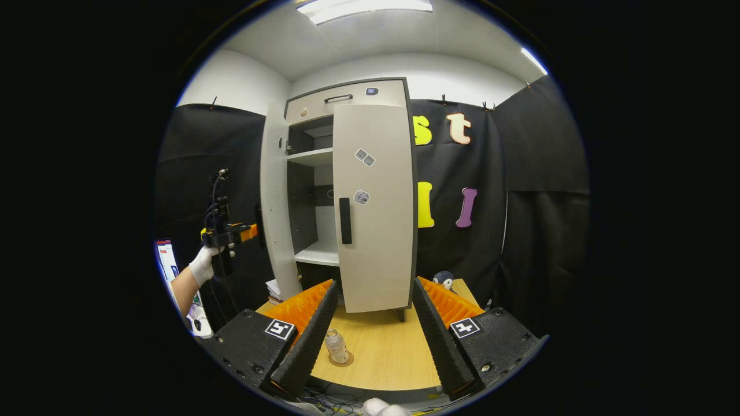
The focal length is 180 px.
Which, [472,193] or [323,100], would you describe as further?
[472,193]

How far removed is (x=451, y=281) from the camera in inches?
25.57

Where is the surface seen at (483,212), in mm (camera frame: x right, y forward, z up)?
(767, 1005, 74)

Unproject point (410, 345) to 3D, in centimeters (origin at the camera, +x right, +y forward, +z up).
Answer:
(14.9, 46.9, -52.7)

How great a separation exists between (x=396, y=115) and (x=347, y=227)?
1.462ft

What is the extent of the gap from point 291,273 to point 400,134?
0.68 meters

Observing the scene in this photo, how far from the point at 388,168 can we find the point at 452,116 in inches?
34.39

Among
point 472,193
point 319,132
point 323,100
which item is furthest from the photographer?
point 472,193

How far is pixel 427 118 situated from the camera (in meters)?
0.87

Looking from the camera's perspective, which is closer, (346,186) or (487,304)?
(346,186)

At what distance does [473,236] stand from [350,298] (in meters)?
0.94

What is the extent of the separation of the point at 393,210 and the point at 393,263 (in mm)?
200

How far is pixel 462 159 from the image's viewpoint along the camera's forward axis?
0.93 meters

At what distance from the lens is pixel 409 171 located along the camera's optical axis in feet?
1.64

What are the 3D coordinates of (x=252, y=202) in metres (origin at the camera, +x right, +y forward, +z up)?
(-0.661, 0.808, 0.124)

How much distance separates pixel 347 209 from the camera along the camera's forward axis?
0.52m

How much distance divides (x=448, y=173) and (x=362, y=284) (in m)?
0.86

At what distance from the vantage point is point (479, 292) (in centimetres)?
115.7

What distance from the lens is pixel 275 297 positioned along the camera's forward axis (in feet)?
2.45

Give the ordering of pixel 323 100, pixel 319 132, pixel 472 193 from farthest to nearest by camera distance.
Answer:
pixel 472 193 > pixel 319 132 > pixel 323 100

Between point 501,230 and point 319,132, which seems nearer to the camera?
point 319,132

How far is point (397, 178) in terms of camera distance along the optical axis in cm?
50.4

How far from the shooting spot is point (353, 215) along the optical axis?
53.3 cm
